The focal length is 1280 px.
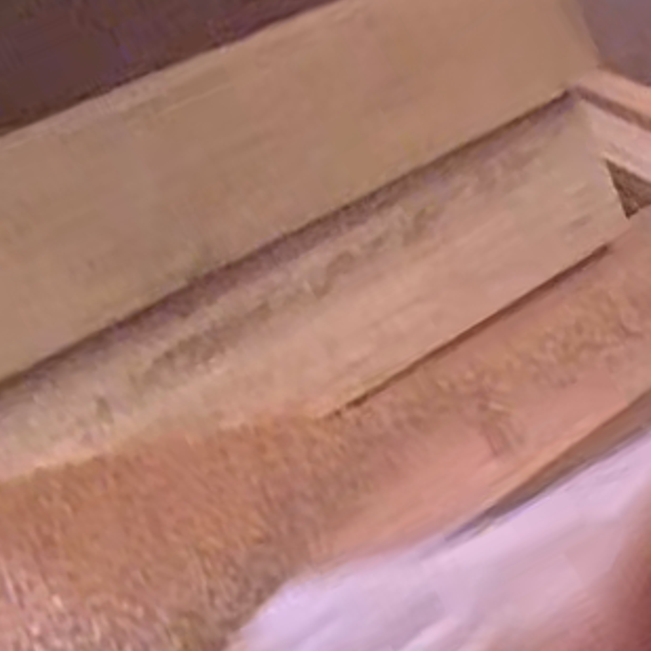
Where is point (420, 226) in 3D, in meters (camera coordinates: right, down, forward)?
(0.062, -0.065, 0.847)

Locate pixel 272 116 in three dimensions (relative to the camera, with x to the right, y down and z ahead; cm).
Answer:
(-3.2, -12.6, 77.1)

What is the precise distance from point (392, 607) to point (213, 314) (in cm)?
46.3

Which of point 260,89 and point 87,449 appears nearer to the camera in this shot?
point 87,449

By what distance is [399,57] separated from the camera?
0.842 metres

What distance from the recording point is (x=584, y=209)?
0.940 meters

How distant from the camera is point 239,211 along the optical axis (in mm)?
744

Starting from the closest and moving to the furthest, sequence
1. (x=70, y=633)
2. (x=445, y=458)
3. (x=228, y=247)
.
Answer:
1. (x=70, y=633)
2. (x=228, y=247)
3. (x=445, y=458)

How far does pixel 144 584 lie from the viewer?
685 millimetres

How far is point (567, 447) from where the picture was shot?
84.1cm

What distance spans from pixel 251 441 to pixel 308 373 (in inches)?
2.39

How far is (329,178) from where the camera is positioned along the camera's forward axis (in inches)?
31.24

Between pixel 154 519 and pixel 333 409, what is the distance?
0.146 meters

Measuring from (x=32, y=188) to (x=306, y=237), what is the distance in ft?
0.621

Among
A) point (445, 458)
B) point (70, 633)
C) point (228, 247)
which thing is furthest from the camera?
point (445, 458)

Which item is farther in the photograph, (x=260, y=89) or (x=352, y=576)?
(x=260, y=89)

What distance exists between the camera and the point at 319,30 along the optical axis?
2.612 feet

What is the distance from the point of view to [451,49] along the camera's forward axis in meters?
0.865

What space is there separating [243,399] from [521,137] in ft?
0.943

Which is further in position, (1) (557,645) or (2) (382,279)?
(2) (382,279)

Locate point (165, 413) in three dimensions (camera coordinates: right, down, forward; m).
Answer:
(-0.092, 0.051, 0.734)

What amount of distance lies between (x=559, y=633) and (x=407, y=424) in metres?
0.523

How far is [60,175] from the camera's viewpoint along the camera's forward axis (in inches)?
26.53
